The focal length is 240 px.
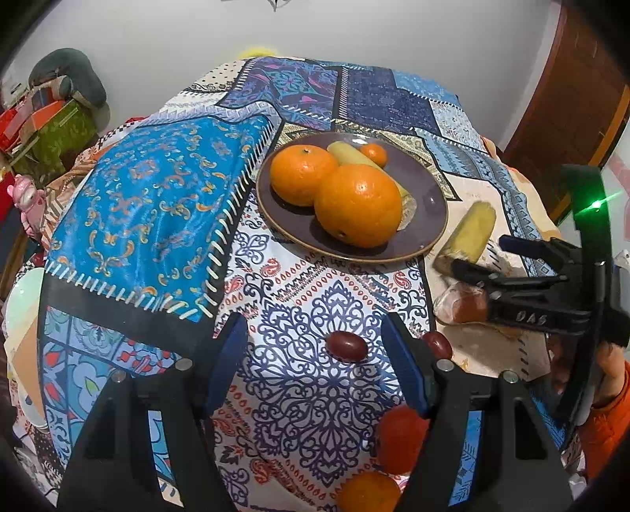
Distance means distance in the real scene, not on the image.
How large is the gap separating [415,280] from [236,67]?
488mm

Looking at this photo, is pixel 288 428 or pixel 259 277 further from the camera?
pixel 259 277

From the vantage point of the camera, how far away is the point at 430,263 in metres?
0.20

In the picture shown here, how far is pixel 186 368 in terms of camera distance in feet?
0.22

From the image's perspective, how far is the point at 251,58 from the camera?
1.292ft

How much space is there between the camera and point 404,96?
422 millimetres

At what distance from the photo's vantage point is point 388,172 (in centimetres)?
26.3

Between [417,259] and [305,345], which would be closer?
[305,345]

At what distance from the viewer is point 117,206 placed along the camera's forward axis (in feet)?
0.53

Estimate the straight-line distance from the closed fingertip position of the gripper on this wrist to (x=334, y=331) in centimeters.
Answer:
3.9

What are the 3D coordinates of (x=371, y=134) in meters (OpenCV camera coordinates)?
(0.089, -0.190, 0.347)

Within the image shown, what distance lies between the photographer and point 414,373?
0.07 meters

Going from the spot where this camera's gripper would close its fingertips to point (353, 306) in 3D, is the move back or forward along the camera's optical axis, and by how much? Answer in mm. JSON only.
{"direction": "forward", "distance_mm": 41}

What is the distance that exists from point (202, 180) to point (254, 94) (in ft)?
0.66

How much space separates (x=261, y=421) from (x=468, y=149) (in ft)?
1.73

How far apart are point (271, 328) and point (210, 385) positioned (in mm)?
92

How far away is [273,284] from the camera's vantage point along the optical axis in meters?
0.18

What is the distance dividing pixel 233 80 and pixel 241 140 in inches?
8.63

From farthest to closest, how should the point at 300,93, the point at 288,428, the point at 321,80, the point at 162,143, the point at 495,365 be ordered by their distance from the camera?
the point at 321,80 → the point at 300,93 → the point at 162,143 → the point at 495,365 → the point at 288,428

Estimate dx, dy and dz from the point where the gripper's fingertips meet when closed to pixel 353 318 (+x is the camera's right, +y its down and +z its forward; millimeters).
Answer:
(27, 11, 37)

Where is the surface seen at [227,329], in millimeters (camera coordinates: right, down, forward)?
(-37, 32, 93)

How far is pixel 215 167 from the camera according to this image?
22.5cm

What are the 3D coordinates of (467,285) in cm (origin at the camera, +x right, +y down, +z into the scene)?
(12.8, 2.7, 17.5)

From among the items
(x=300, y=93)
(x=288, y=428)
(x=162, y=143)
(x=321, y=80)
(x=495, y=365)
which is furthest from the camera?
(x=321, y=80)

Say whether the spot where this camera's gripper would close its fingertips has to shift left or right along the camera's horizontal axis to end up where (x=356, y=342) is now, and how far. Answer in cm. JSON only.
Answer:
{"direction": "right", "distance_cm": 2.6}

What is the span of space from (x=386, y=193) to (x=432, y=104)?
0.46 m

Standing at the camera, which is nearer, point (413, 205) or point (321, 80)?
point (413, 205)
